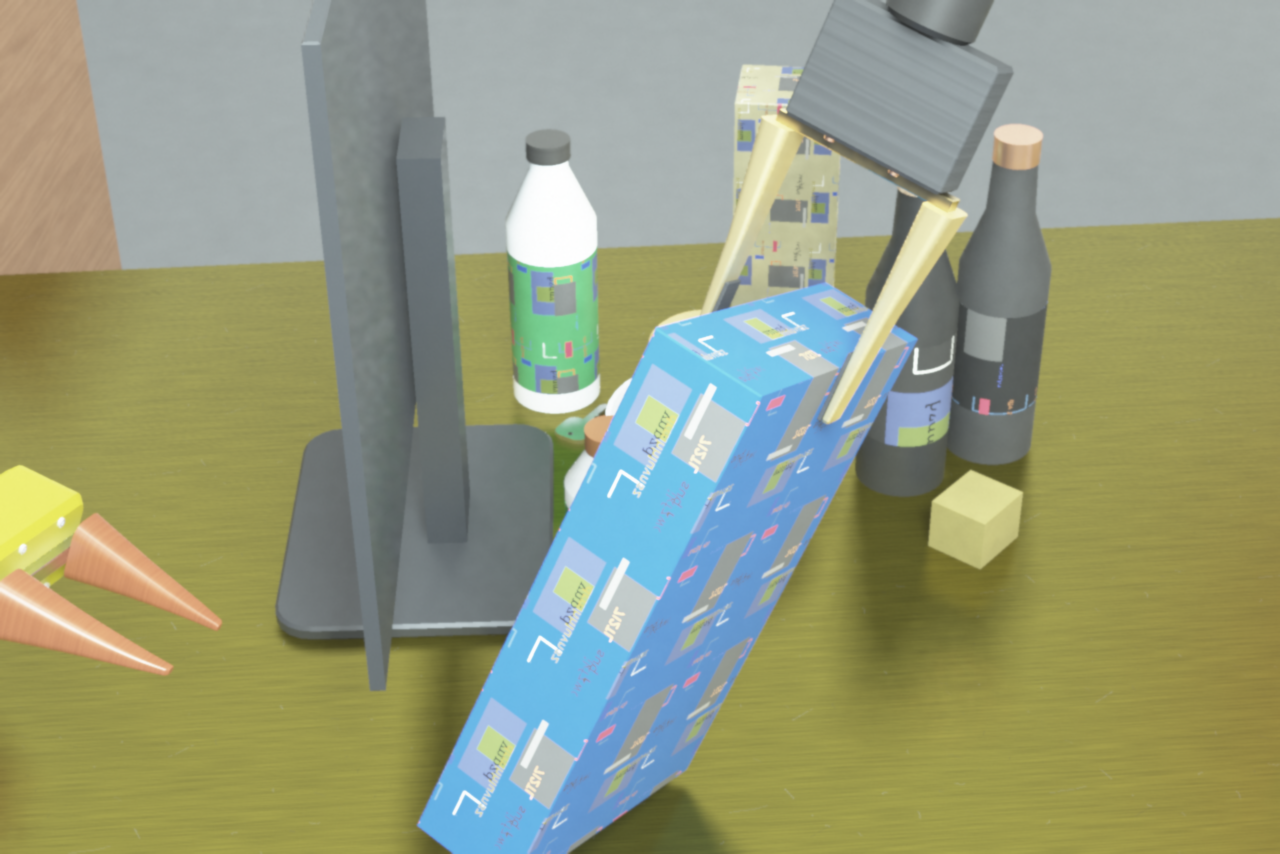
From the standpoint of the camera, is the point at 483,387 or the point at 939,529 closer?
the point at 939,529

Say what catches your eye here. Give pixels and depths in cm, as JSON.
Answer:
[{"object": "block", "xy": [975, 519], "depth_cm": 127.1}, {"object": "bottle", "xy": [552, 282], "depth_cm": 138.2}]

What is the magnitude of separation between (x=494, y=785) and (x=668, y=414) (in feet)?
0.670

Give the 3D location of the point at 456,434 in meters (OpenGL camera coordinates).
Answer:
(-0.113, -0.005, -1.252)

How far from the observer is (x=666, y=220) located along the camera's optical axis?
324.2 cm

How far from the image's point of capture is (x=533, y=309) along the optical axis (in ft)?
4.584

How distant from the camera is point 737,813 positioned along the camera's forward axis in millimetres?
1108

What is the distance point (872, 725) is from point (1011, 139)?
14.97 inches

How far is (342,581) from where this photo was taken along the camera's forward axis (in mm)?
1265

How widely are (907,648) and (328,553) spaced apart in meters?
0.367

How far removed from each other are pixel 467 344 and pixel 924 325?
389 millimetres

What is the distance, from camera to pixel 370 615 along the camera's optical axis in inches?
39.50

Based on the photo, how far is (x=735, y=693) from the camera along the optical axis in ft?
3.903

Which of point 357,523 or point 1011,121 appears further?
point 1011,121

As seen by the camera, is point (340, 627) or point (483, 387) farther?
point (483, 387)

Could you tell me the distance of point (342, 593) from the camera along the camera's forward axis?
49.41 inches

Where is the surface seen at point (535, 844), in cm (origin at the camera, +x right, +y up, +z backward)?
(-4.9, -19.4, -94.9)

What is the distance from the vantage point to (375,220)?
40.92 inches
